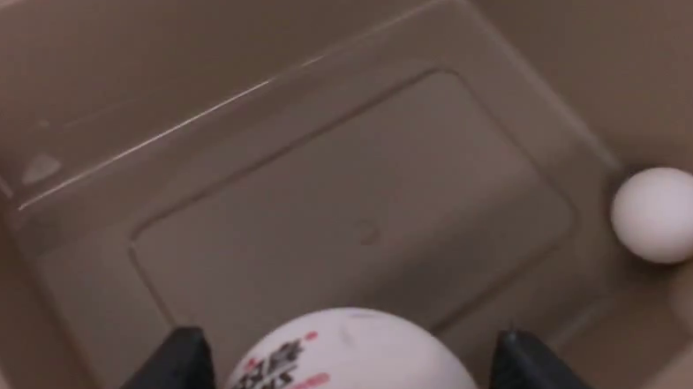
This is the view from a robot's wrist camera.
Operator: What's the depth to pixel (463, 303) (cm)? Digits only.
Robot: 32.2
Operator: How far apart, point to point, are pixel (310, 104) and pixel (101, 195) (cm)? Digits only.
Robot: 9.9
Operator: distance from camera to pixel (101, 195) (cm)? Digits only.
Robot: 31.7
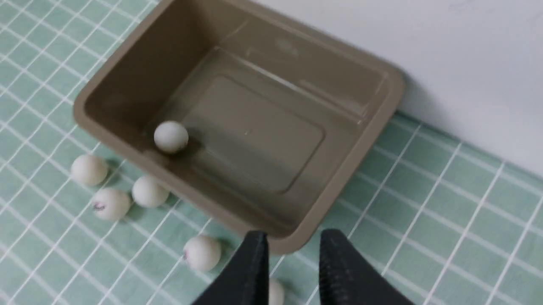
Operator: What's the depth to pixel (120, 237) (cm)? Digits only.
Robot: 45.8
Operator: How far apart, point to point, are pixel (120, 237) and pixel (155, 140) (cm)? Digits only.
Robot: 12.2
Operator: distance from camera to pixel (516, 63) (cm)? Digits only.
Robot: 27.8
